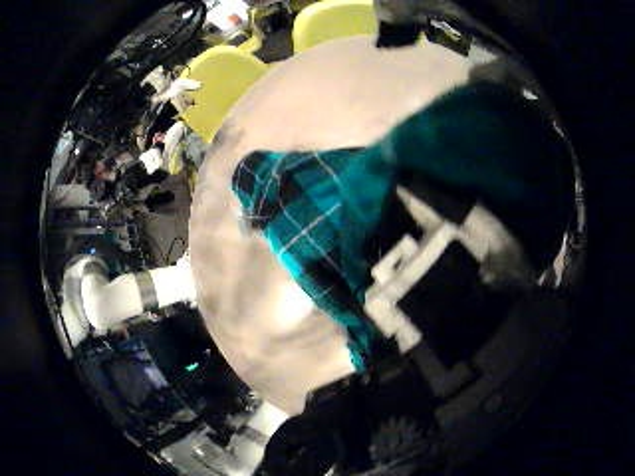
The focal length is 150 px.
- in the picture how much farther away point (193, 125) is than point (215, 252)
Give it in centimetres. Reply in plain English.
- Approximately 28.0 centimeters.
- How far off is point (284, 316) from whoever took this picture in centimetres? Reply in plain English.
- I'd estimate 18.0 centimeters.
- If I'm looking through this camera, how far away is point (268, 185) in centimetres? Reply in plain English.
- I'd say 11.3 centimeters.
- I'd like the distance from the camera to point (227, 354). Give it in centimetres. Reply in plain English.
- It's 23.0 centimeters away.
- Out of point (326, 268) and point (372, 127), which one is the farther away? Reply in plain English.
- I think point (372, 127).
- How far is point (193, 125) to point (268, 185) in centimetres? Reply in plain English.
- Around 83.8 centimeters.
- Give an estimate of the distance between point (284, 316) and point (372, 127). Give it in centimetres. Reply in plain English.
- Best guess: 25.4 centimeters.
